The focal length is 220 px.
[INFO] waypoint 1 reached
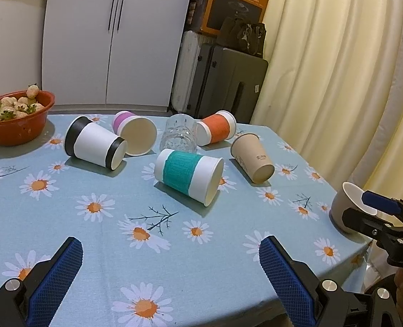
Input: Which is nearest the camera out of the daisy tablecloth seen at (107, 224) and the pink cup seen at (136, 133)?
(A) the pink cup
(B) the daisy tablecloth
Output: B
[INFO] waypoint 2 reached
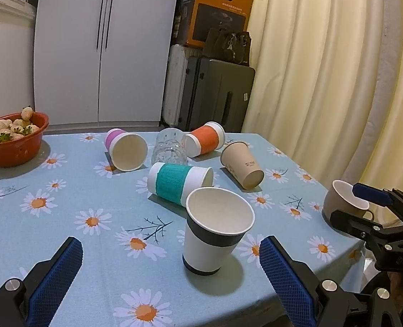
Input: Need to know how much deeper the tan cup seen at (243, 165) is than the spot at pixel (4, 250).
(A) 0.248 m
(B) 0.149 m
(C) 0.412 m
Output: A
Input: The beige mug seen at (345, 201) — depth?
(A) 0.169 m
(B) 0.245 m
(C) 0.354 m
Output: C
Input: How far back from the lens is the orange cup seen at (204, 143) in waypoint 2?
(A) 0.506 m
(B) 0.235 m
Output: A
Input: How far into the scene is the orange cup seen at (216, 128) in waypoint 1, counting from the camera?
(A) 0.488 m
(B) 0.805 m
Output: A
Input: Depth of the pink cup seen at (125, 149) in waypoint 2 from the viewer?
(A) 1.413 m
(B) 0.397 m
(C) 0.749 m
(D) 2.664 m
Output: B
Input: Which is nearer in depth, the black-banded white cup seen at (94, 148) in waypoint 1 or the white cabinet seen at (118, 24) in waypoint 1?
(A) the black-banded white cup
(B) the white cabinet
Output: A
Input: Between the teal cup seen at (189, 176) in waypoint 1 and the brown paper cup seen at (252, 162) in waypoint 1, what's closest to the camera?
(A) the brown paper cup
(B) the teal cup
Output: B
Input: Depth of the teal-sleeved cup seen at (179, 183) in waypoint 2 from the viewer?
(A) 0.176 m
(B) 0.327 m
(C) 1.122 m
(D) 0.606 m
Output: B
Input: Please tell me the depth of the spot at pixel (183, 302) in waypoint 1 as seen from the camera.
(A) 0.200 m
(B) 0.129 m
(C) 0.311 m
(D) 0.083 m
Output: A
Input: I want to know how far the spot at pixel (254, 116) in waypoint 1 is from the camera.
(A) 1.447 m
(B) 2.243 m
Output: A
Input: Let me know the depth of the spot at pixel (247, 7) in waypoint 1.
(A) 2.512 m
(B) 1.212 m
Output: B
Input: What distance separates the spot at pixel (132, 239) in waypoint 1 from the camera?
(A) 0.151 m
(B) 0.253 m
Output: B
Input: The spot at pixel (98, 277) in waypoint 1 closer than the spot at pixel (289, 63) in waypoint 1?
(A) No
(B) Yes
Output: B
